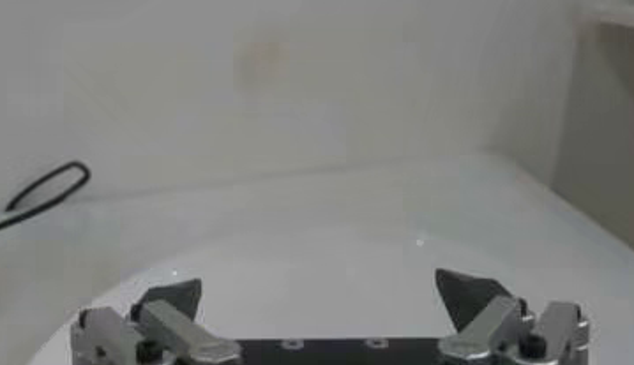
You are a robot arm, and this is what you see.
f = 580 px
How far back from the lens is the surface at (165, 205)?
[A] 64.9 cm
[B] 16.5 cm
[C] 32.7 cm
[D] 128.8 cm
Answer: A
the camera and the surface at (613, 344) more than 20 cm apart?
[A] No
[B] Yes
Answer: B
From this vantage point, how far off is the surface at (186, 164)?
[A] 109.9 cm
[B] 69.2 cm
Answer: B
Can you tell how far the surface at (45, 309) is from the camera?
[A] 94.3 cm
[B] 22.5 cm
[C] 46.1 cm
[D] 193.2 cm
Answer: C
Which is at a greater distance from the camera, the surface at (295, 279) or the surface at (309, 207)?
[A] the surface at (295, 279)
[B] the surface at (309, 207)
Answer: B
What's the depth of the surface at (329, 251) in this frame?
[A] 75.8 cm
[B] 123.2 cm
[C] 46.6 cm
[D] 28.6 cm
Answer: C
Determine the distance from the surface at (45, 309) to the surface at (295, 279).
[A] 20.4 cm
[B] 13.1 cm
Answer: A
